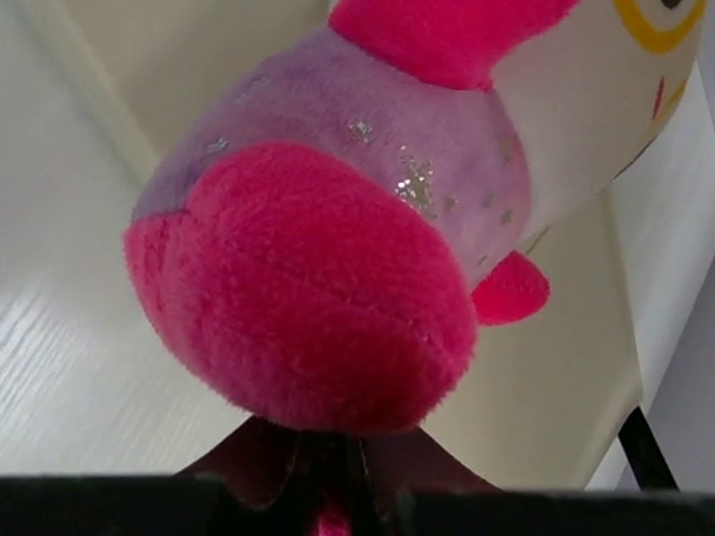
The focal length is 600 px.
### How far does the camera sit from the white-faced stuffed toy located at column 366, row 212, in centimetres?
7.0

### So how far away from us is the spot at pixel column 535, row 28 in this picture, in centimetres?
8.5

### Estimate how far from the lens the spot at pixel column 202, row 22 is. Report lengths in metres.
0.179

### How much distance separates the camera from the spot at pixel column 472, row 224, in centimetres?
9.8

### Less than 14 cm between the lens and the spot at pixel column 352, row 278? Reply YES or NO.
YES

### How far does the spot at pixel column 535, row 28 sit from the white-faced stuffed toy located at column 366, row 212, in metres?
0.040

